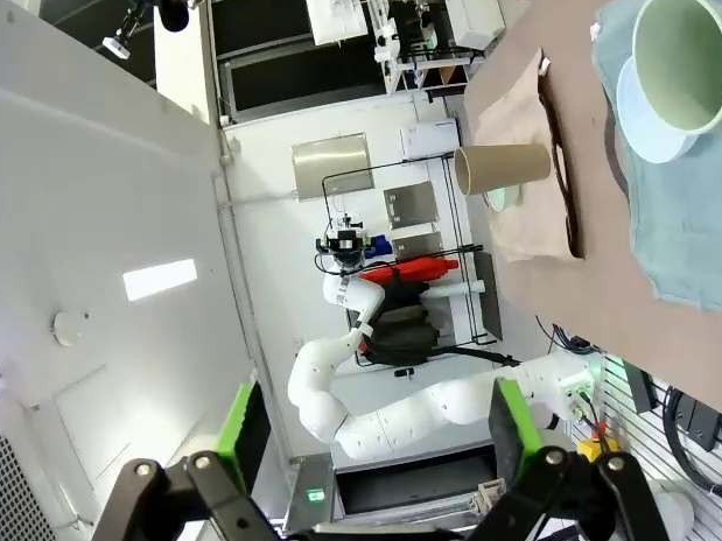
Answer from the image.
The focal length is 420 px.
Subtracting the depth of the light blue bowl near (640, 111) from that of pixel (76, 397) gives 1.18 m.
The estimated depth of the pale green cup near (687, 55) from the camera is 0.20 m.
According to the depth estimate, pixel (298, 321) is 4.63 m from the camera.
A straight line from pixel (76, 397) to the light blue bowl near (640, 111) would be 2.08 m long.
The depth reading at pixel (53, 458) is 1.24 m.
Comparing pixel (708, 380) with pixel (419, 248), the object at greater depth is pixel (419, 248).
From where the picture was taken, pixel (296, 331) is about 4.64 m away.
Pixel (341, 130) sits 4.49 m from the camera.
